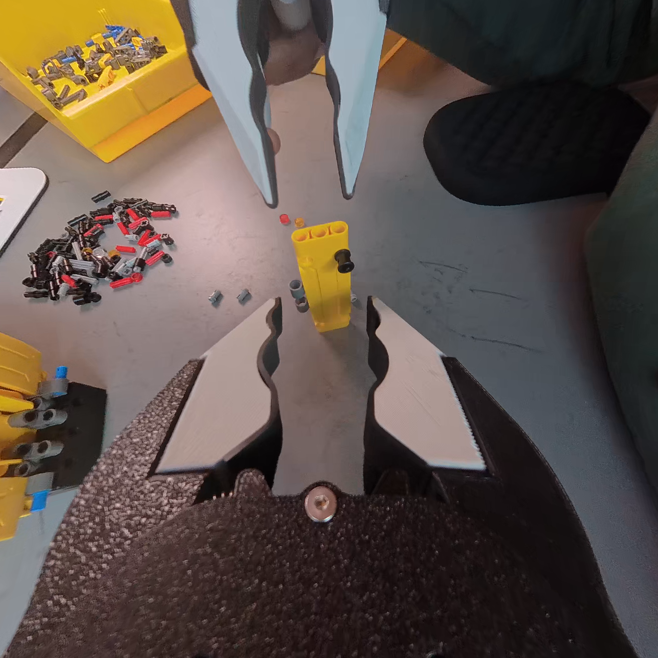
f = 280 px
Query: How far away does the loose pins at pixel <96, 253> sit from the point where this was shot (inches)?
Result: 9.0
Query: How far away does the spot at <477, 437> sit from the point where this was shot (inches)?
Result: 2.7
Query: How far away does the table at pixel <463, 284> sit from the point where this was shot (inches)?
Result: 7.8
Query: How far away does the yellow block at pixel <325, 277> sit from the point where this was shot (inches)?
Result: 5.2
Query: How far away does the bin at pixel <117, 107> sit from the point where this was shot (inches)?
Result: 9.9
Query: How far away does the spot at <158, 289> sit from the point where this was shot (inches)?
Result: 8.5
